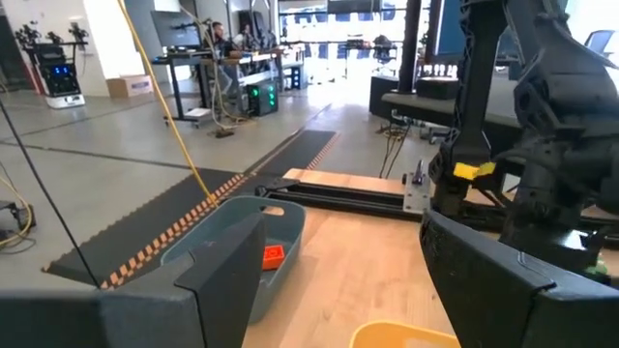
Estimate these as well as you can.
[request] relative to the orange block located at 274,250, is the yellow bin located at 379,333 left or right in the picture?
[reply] Right.
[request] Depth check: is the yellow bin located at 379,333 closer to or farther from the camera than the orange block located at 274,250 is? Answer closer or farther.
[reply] Closer.
